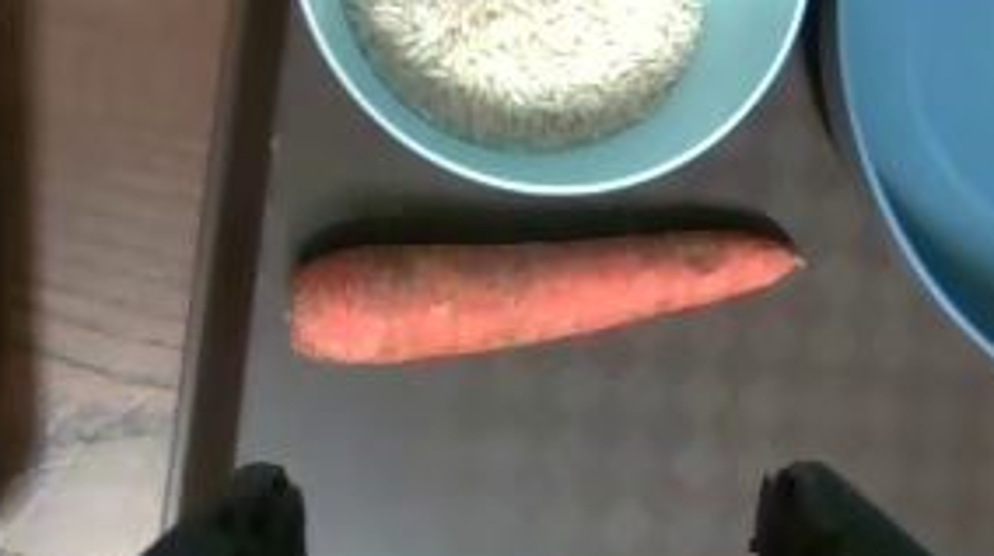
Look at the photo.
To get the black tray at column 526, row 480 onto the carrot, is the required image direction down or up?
Up
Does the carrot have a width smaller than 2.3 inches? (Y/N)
Y
